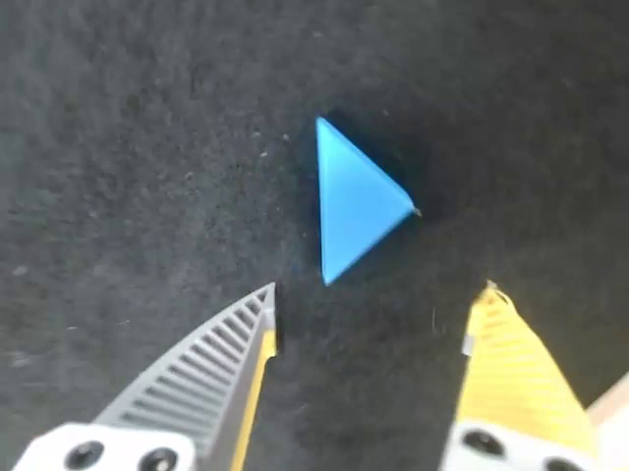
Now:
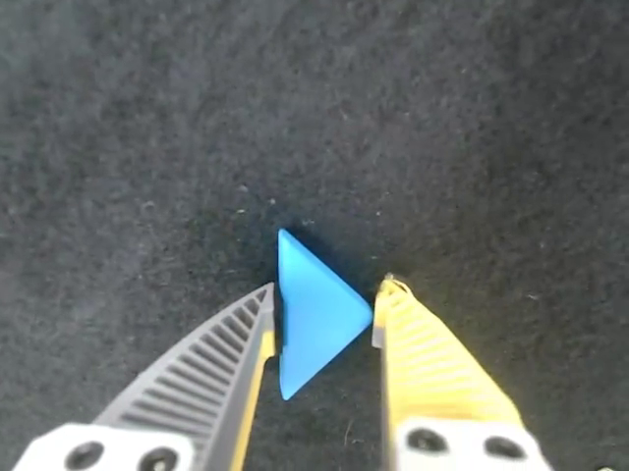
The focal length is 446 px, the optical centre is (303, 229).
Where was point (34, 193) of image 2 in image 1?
[103, 196]
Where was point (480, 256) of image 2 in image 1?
[500, 121]
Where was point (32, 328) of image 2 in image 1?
[146, 300]
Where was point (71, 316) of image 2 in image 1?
[169, 283]
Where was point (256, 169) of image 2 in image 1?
[261, 114]
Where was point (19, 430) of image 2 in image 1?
hidden
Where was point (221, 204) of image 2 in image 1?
[245, 155]
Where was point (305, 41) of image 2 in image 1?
out of view
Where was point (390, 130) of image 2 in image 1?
[366, 33]
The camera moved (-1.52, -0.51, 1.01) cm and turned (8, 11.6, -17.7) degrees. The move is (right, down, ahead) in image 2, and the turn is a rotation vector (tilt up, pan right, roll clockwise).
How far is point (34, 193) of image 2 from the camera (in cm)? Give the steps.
Same point in image 1: (103, 196)
Lens distortion: small
With the camera's turn undone = (103, 196) rotated by (-8, -11.6, 17.7) degrees = (-1, 177)
Parallax in x = -1 - 34 = -35 px
Pixels from centre = -1 - 303 = -304 px
Depth = (focal length * move right - pixels from centre * move ahead) / parallax = (446 * (-1.52) - (-304) * 1.01) / (-35) = (-677.92 - (-307.04)) / (-35) = -370.88 / (-35) = 10.6 cm
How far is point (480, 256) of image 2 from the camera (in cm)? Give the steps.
Same point in image 1: (500, 121)
Lens distortion: small
With the camera's turn undone = (500, 121) rotated by (-8, -11.6, 17.7) degrees = (411, 235)
Parallax in x = 411 - 480 = -69 px
Pixels from centre = 411 - 303 = 108 px
Depth = (focal length * move right - pixels from centre * move ahead) / parallax = (446 * (-1.52) - 108 * 1.01) / (-69) = (-677.92 - 109.08) / (-69) = -787 / (-69) = 11.4 cm
